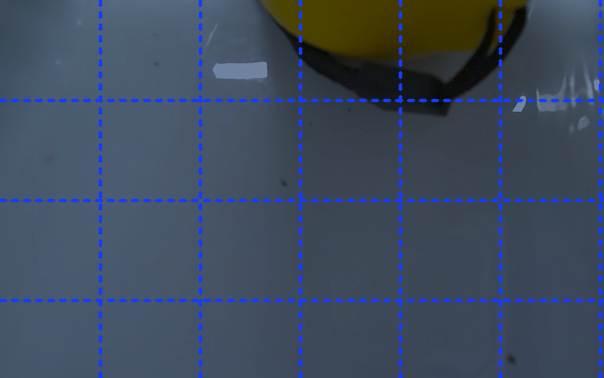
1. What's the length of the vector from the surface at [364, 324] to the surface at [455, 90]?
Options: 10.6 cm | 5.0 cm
5.0 cm
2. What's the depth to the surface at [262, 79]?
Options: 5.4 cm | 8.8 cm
8.8 cm
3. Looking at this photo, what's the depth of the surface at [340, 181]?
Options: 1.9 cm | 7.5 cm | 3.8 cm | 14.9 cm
7.5 cm
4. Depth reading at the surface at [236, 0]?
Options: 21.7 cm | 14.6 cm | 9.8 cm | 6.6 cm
9.8 cm
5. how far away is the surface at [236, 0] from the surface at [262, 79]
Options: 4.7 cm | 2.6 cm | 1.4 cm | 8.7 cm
2.6 cm
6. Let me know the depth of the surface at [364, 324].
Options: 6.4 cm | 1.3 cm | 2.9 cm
6.4 cm
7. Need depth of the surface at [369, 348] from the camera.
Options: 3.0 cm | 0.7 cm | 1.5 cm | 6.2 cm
6.2 cm
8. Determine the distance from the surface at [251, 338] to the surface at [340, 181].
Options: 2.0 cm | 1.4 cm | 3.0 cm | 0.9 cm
3.0 cm
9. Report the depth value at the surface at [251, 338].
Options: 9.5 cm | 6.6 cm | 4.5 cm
6.6 cm
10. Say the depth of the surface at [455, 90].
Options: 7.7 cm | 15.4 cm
7.7 cm
